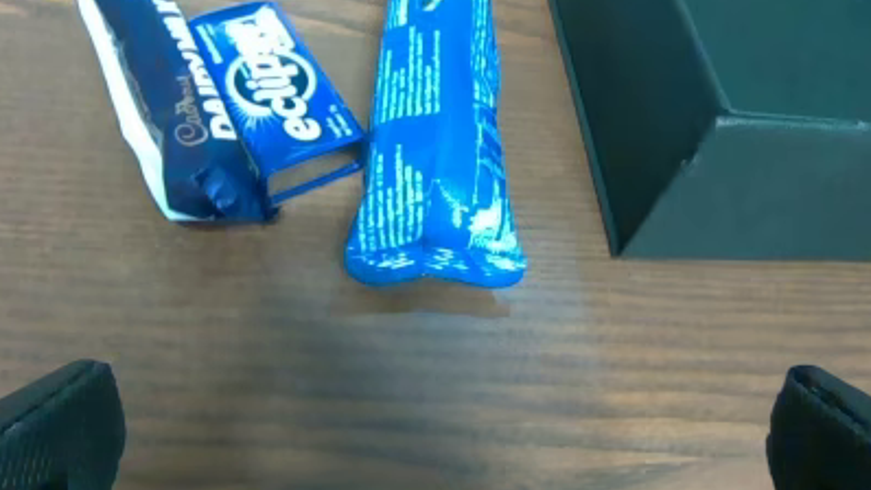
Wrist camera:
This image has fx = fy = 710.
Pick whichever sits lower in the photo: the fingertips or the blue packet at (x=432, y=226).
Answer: the fingertips
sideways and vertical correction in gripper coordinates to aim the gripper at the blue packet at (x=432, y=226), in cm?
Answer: left by 0.2 cm, then down by 4.6 cm
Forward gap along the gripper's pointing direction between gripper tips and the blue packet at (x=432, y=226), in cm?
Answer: 11.7 cm
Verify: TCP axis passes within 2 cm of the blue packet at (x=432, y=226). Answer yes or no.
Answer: no
